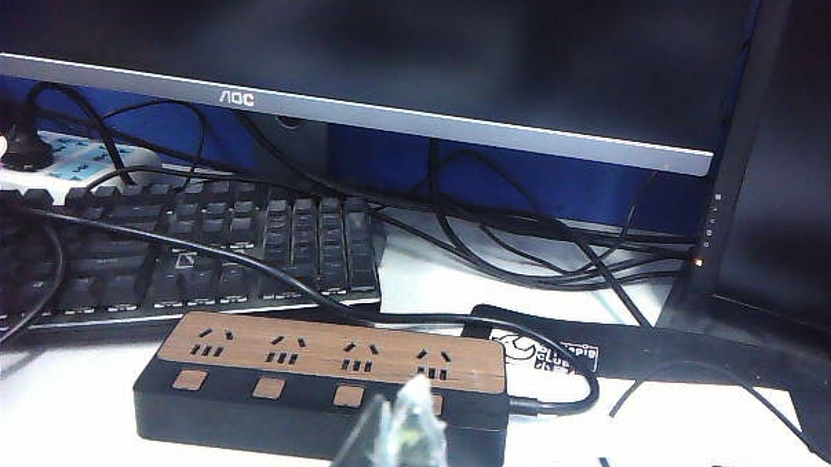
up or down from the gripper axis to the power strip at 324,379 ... down
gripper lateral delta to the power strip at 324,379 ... left by 6.3 centimeters
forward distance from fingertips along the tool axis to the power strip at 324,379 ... 16.9 centimeters
